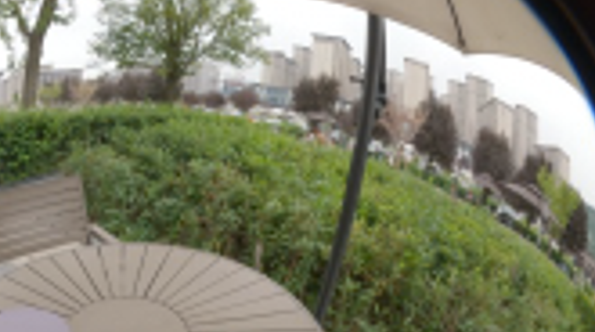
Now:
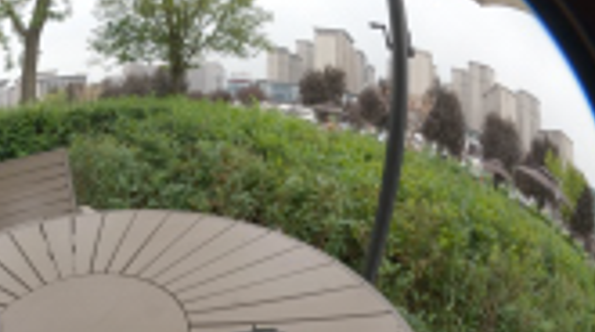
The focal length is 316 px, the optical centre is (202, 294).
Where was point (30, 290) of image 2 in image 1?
[83, 306]
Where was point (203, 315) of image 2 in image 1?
[197, 327]
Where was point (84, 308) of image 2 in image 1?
[125, 320]
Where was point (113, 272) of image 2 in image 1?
[138, 296]
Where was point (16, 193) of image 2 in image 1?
[38, 212]
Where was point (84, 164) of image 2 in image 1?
[84, 172]
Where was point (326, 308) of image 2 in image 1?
[272, 325]
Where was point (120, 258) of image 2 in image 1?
[141, 285]
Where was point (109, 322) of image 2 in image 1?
[142, 330]
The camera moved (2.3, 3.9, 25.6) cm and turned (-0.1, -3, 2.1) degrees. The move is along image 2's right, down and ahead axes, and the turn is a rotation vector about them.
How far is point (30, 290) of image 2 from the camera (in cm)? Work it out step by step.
Match in image 1: (83, 306)
Lens distortion: too large to triangulate
Depth ≈ 39.4 cm
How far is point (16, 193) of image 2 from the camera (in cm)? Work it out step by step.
Match in image 1: (38, 212)
Lens distortion: too large to triangulate
Depth ≈ 92.7 cm
